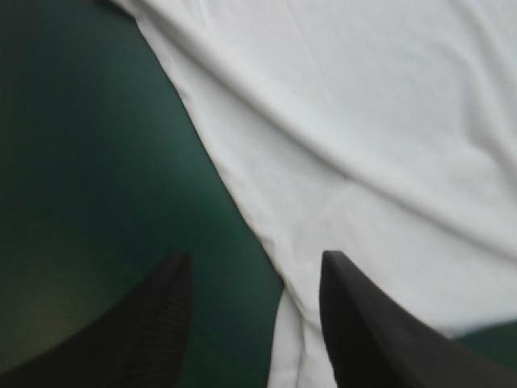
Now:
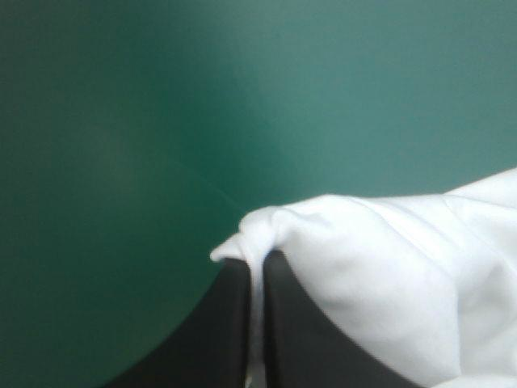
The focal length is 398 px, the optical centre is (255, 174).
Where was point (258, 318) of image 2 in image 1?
on the gripper
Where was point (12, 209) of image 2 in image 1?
out of view
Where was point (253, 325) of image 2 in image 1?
on the gripper
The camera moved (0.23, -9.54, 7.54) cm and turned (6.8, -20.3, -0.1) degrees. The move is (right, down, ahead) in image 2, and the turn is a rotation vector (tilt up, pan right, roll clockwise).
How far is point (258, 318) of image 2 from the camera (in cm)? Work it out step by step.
Same point in image 1: it moves with the camera, so can't triangulate
Depth: about 10.5 cm
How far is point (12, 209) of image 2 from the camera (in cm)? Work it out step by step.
Same point in image 1: out of view, so can't triangulate
Depth: about 28.7 cm
